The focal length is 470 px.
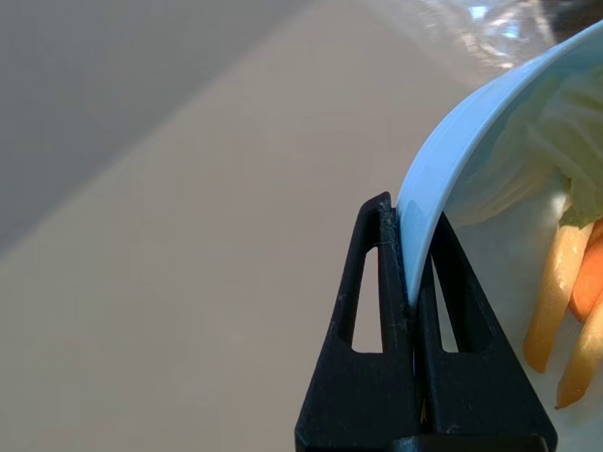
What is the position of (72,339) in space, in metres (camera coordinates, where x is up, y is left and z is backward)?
(-0.055, 0.108, -0.236)

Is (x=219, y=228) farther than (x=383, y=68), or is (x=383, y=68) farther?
(x=383, y=68)

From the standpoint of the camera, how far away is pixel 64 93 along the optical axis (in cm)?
25.3

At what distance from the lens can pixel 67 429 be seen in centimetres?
22.9

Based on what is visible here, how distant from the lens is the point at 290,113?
0.30 meters

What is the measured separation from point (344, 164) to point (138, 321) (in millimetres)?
156

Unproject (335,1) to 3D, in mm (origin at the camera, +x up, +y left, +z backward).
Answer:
(158, -24, -329)

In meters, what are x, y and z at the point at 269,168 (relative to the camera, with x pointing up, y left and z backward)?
(0.035, 0.018, -0.290)

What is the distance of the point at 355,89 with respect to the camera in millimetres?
324

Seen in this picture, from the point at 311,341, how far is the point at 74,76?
0.19 m

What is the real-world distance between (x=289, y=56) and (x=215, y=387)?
0.21m

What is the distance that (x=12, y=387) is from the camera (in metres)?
0.22

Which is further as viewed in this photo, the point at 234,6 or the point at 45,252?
the point at 234,6

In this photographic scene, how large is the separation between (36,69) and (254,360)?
7.39 inches

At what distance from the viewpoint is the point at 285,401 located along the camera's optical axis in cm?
27.2

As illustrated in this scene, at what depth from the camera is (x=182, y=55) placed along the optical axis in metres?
0.28

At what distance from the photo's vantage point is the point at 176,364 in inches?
9.92

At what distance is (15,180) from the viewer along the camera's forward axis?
0.783 ft

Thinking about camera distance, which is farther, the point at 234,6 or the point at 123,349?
the point at 234,6

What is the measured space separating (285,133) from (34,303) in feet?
0.53

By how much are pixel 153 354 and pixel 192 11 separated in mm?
197
